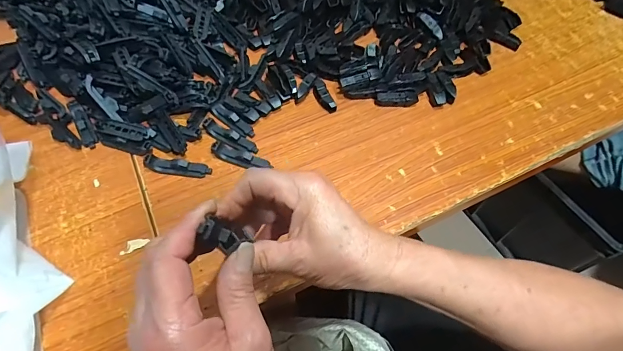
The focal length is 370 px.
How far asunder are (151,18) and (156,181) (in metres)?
0.238

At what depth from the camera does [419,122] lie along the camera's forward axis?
0.479 metres

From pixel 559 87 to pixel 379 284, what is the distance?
1.386 ft

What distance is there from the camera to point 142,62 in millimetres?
454

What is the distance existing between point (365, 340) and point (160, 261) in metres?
0.274

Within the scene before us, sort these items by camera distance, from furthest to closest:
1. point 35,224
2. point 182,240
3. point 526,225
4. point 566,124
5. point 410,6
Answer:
point 526,225
point 410,6
point 566,124
point 35,224
point 182,240

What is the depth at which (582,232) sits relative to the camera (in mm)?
724

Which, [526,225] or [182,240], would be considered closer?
[182,240]

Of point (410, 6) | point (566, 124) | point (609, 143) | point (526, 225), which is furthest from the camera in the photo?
point (526, 225)

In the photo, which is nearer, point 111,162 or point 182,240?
point 182,240

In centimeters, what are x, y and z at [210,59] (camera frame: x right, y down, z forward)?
(-13.4, -15.4, 49.8)

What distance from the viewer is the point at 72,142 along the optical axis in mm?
448

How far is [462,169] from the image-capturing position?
438 mm

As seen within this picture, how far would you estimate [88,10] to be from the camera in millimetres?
487

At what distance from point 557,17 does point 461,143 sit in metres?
0.308

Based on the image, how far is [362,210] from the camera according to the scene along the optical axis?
0.415 meters

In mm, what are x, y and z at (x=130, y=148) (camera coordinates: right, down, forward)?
(-216, -32, 446)

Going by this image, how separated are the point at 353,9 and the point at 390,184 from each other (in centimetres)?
28.6

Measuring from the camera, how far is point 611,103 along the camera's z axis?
0.486 m

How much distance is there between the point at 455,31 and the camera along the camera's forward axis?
1.760ft

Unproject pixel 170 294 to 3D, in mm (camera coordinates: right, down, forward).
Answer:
(-74, 62, 195)

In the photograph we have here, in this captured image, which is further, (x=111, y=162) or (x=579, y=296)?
(x=111, y=162)

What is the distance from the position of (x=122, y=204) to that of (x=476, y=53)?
19.53 inches
